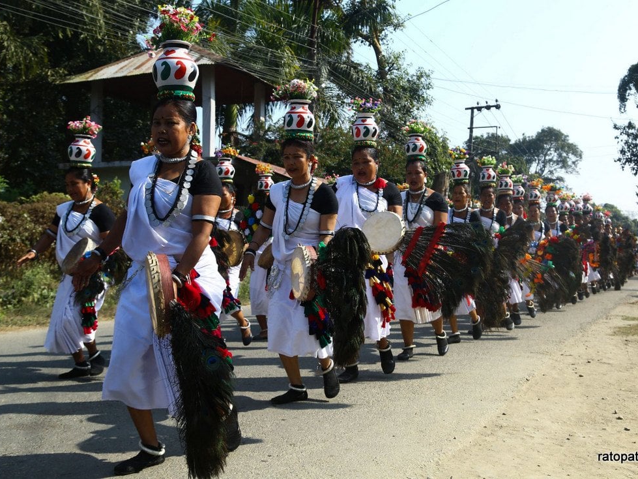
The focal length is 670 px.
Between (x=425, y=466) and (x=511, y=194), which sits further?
(x=511, y=194)

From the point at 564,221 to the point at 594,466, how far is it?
14.6 metres

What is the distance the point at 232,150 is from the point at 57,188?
42.9 ft

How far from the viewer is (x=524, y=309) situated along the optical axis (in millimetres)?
14713

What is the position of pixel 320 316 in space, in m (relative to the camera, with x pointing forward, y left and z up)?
(5.45, -0.01, -0.63)

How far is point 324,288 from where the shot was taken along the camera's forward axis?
527 cm

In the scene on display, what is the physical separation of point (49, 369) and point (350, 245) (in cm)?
397

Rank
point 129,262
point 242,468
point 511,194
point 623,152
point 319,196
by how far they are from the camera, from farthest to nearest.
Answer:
point 623,152 → point 511,194 → point 129,262 → point 319,196 → point 242,468

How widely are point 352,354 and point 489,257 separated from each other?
275 cm

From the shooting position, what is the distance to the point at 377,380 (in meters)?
6.85

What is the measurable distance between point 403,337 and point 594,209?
16.9 metres

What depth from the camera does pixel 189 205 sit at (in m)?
4.05

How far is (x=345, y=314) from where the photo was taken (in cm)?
527

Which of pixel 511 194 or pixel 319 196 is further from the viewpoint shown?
pixel 511 194

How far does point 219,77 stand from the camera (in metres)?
22.5

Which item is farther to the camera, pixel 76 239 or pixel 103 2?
pixel 103 2

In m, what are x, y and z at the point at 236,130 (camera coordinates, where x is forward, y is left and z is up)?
(26.30, 3.26, 4.30)

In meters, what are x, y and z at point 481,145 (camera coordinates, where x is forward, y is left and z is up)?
(61.81, -15.13, 8.78)

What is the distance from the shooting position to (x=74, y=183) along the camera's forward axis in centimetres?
680

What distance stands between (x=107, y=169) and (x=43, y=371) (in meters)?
17.6

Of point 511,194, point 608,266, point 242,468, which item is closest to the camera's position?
point 242,468

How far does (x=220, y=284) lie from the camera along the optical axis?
14.1 feet

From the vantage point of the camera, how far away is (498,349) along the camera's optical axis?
8863mm
